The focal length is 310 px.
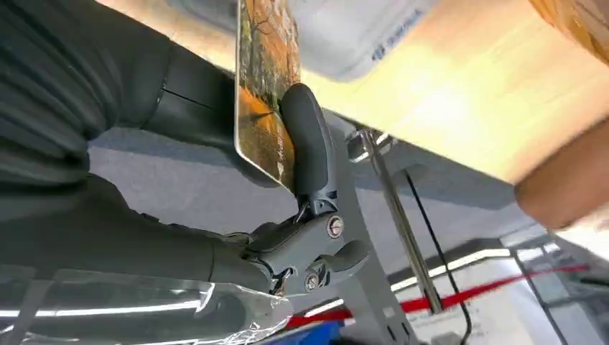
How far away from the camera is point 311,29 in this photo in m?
0.16

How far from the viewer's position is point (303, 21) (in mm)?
155

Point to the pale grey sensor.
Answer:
[345, 37]

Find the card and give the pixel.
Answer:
(263,86)
